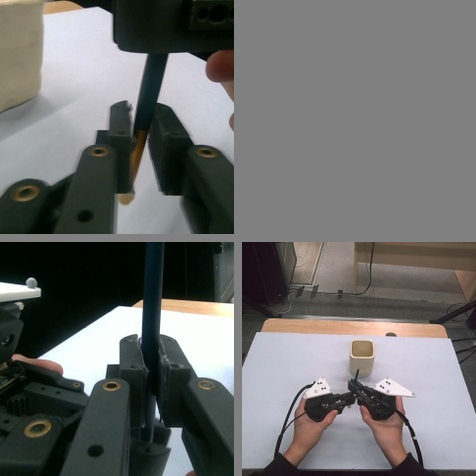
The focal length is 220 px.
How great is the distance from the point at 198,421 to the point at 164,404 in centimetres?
1.9

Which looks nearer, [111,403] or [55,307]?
[111,403]

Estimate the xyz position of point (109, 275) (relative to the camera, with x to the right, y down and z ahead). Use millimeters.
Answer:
(-48, -538, 1380)

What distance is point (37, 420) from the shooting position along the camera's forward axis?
0.063 m

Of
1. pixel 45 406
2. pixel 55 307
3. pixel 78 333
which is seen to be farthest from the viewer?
pixel 55 307

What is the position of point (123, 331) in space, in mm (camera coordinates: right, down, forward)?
(16, -59, 462)

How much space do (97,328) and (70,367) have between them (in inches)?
5.63

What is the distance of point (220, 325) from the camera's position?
37.7 centimetres

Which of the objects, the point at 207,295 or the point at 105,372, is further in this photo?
the point at 207,295

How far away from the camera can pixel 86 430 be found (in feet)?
0.178

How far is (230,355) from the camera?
1.006 ft

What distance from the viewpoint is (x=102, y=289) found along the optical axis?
1375 millimetres

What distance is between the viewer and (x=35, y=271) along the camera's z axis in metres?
1.085

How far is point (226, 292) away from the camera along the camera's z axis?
64.90 inches

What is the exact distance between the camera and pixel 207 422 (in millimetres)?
59

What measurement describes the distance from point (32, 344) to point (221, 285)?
1343 millimetres

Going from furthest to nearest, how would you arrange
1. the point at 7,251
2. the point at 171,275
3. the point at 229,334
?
the point at 171,275
the point at 7,251
the point at 229,334

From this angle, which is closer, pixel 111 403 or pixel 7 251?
pixel 111 403

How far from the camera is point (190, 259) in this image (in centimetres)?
125.0

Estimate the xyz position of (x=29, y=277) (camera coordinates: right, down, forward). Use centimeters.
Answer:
(-42.7, -40.1, 107.5)

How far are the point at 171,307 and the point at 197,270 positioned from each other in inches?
37.43

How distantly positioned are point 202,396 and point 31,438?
5.2 centimetres

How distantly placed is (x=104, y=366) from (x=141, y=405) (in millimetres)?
291
